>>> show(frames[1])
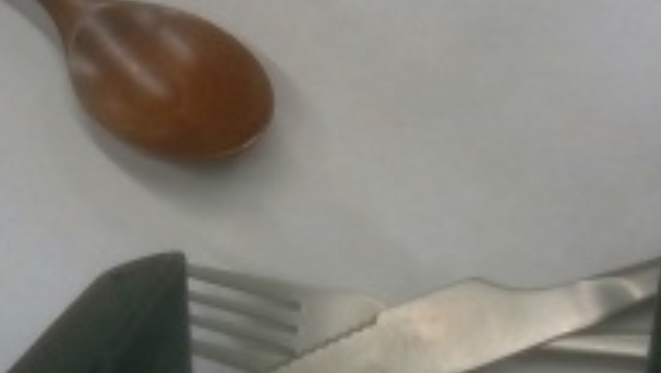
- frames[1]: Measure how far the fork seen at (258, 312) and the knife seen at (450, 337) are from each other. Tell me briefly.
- Around 4.7cm.
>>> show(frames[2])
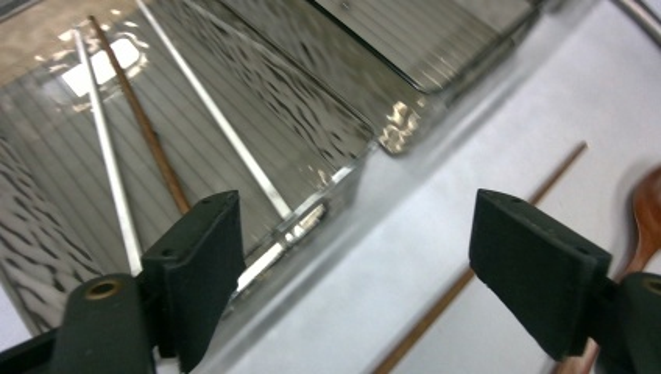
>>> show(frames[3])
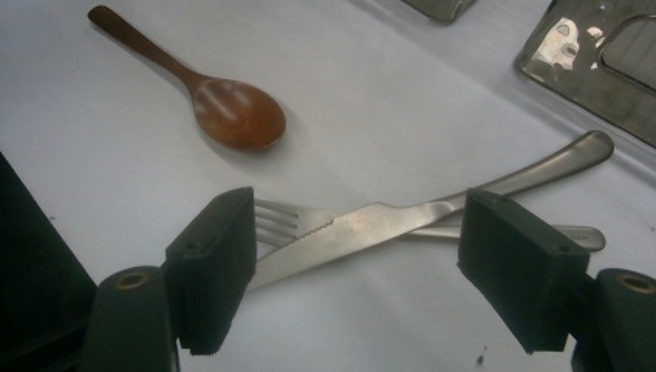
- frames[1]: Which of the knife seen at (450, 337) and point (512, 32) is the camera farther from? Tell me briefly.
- Point (512, 32) is the more distant one.
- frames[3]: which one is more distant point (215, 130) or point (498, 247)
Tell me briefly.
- That would be point (215, 130).
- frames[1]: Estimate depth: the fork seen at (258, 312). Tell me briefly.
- The camera is 18.1cm from the fork seen at (258, 312).
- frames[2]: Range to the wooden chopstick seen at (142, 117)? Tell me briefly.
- Roughly 23.8cm from the viewpoint.
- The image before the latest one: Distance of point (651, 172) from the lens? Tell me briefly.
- It's roughly 22.4cm from the lens.
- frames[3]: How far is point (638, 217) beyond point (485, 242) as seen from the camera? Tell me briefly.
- Roughly 9.1cm farther from the camera.
